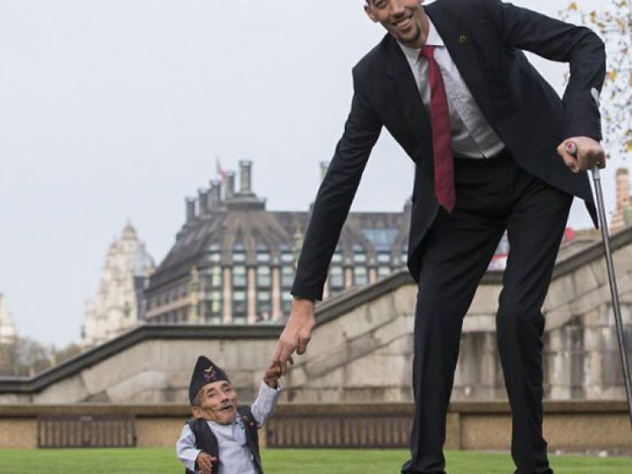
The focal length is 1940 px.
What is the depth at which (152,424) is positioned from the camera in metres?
19.6

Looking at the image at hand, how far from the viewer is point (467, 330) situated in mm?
24146

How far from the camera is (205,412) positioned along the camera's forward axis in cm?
841

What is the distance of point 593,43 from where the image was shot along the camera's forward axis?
260 inches

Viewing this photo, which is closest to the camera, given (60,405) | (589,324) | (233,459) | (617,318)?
(617,318)

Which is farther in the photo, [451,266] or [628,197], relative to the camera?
[628,197]

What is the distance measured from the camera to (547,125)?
22.0ft

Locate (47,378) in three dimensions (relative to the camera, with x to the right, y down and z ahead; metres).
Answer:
(-3.29, 1.74, 23.86)

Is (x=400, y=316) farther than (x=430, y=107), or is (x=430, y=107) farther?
(x=400, y=316)

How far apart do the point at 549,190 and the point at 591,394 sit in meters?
17.8

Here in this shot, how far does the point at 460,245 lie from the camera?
6.78m

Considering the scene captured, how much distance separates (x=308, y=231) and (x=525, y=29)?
1.10 m

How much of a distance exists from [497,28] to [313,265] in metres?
1.09

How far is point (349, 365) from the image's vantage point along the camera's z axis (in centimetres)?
2444

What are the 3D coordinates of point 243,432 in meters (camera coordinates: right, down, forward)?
(-0.31, 0.84, 8.34)

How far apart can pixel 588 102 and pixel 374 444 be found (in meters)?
12.9

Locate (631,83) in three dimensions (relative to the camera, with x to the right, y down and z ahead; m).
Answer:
(3.79, -1.85, 23.34)

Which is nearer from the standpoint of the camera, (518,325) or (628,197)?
(518,325)

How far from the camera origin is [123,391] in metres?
24.0

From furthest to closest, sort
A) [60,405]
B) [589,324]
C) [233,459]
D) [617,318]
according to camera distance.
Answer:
[589,324]
[60,405]
[233,459]
[617,318]

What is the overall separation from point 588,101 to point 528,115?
0.94 ft

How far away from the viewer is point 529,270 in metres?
6.47

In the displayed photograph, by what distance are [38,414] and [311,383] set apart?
17.2ft
